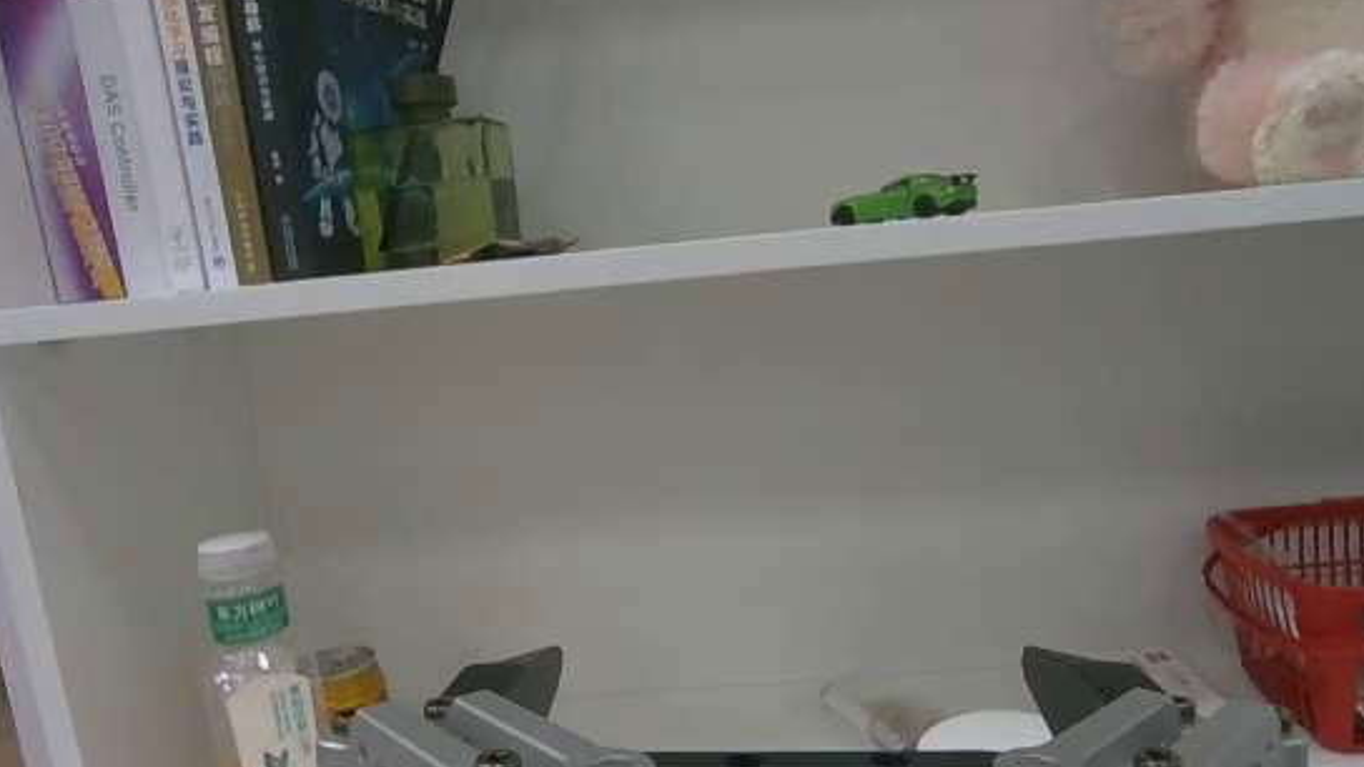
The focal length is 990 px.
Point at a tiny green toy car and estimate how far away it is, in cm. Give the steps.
Position in the image: (931, 194)
Edge pixels: (837, 204), (976, 190)
Apparent size = sqrt((976 - 837)^2 + (204 - 190)^2) = 140 px
Actual size ≈ 7.6 cm
Depth = focal length * actual size / apparent size = 990 * 7.6 / 140 = 53.7 cm
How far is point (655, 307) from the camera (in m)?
0.736
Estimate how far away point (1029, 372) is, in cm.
73.1
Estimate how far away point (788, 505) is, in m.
0.760
